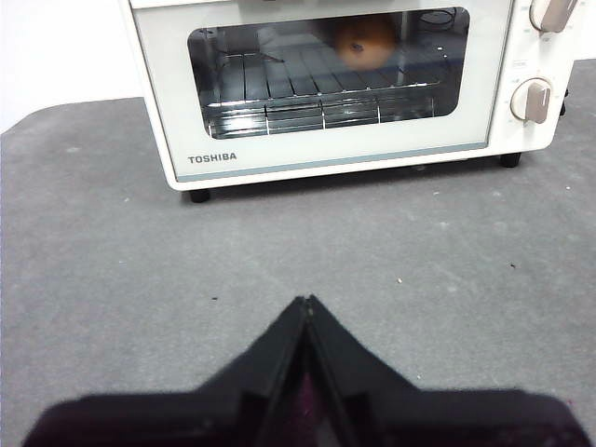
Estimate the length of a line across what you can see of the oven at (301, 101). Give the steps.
Physical span: about 36.4 cm
Edges: (144, 101), (564, 101)
Span in the image = 564 - 144 = 420 px
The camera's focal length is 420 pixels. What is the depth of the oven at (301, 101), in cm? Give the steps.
Distance from the camera = focal length * physical span / span in the image = 420 * 36.4 / 420 = 36.4 cm
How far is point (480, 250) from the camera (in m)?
0.332
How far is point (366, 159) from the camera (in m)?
0.394
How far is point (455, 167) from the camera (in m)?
0.445
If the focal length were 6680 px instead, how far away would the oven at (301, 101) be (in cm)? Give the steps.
Distance from the camera = focal length * physical span / span in the image = 6680 * 36.4 / 420 = 578.9 cm
